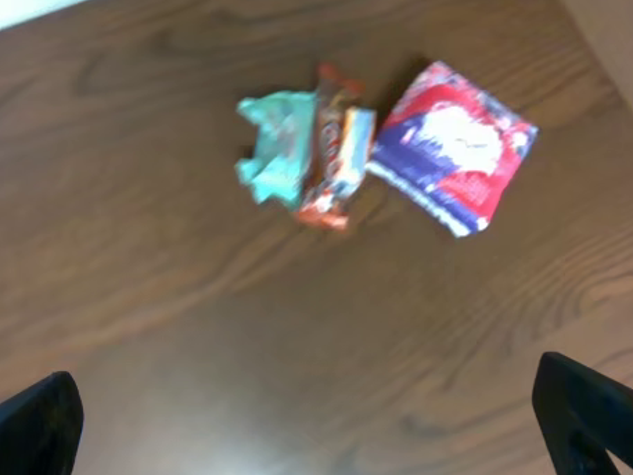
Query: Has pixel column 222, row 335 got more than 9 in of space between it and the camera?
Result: yes
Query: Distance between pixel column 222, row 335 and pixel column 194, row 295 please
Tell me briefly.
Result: Best guess: 1.9 in.
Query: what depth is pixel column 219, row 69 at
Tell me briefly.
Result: 18.8 in, roughly.
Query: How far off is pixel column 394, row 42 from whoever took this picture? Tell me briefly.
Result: Somewhere near 20.1 in.
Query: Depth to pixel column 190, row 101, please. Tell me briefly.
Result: Roughly 18.4 in.
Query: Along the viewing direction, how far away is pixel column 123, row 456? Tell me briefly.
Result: 15.6 in from the camera.
